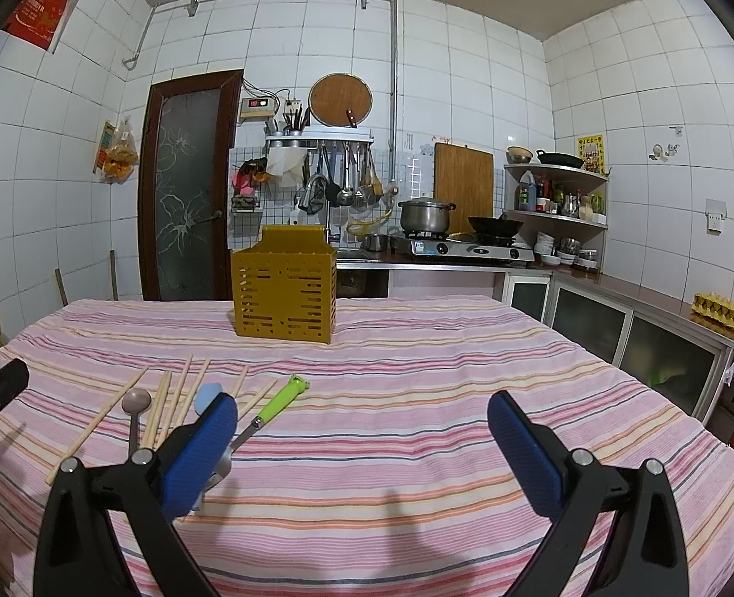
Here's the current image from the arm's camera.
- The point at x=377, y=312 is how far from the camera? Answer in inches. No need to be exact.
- 22 in.
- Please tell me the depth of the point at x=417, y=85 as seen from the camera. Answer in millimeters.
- 1576 mm.
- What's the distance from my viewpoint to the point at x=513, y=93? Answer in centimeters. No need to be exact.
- 169 cm.
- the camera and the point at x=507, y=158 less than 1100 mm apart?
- No.
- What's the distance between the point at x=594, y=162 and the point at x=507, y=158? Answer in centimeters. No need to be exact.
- 66 cm.
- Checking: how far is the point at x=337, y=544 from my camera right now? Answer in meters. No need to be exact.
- 0.14 m.
